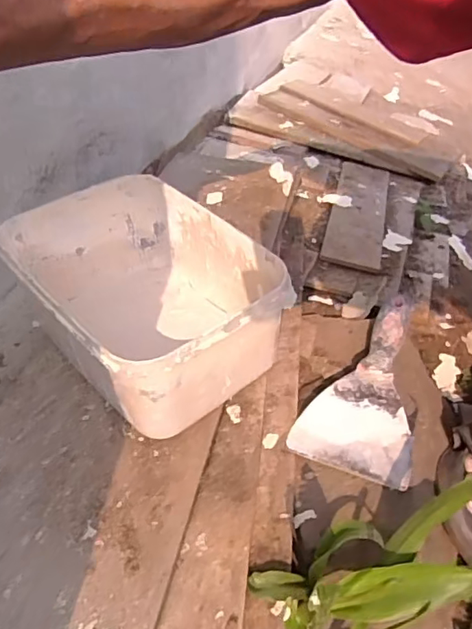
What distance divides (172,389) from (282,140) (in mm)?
642

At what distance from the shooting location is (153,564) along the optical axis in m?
0.327

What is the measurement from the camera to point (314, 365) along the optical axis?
51.6 cm

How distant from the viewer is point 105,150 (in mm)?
635

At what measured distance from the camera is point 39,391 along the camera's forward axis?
1.389 ft

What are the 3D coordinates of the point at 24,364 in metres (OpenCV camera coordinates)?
(-0.166, 0.038, 0.476)

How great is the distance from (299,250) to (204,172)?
0.151 m

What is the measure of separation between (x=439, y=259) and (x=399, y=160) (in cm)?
23.0

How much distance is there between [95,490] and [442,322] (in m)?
0.441

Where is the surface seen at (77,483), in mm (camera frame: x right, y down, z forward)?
(-95, 104, 367)

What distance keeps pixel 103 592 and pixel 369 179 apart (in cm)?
66.6

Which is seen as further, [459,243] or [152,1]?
[459,243]

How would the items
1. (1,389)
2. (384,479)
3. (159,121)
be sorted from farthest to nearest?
(159,121) > (1,389) > (384,479)

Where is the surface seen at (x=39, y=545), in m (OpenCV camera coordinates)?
(-0.108, 0.130, 0.339)

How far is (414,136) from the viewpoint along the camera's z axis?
0.939 meters

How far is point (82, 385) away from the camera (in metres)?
0.422

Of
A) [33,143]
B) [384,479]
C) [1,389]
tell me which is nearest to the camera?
[384,479]

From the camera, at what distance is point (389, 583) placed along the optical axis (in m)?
0.311

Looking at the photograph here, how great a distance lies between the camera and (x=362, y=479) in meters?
0.402

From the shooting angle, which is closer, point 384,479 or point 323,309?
point 384,479

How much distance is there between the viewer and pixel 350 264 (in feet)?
2.115

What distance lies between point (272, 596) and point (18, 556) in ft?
0.477

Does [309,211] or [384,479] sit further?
[309,211]
